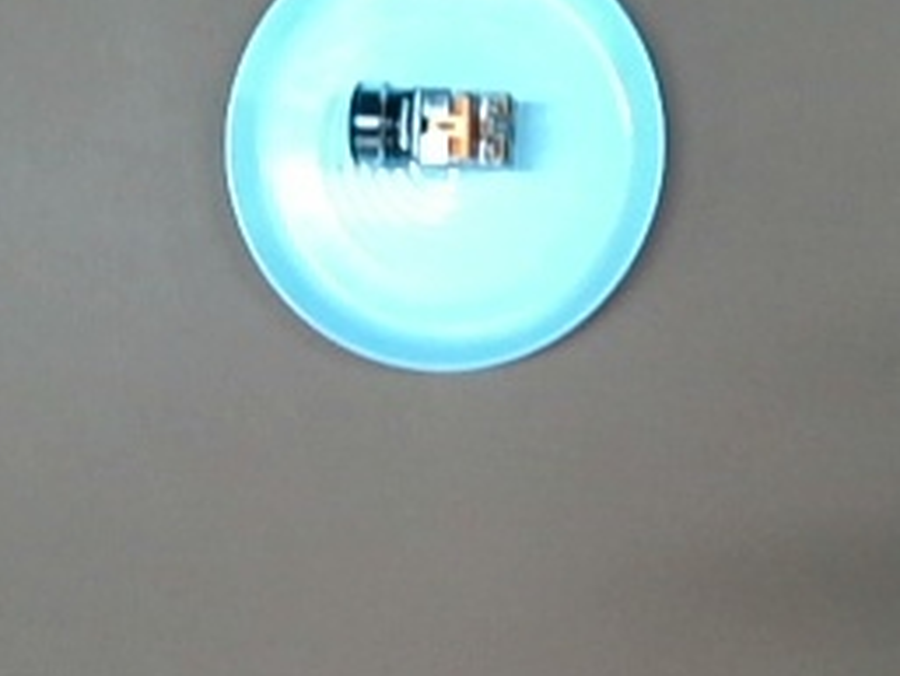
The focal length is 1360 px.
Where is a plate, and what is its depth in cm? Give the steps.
Pixel: (551, 281)
Edges: (225, 145), (667, 145)
Apparent size = 667 - 225 = 442 px
True size ≈ 18.8 cm
Distance = focal length * true size / apparent size = 1360 * 18.8 / 442 = 57.8 cm
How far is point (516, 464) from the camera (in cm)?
60.8
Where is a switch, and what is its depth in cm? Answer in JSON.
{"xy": [435, 127], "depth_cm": 55.4}
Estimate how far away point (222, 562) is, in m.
0.63
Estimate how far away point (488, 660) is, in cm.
62.4
